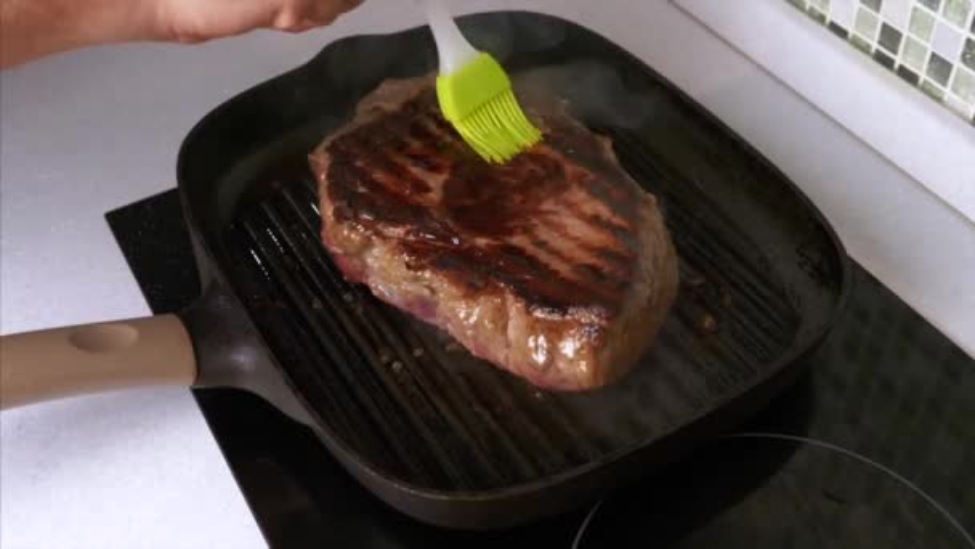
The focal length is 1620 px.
the grilled beef steak depth ... 665 millimetres
depth of the point at (489, 403) ... 649 millimetres
the point at (706, 276) range from camera ... 685 millimetres
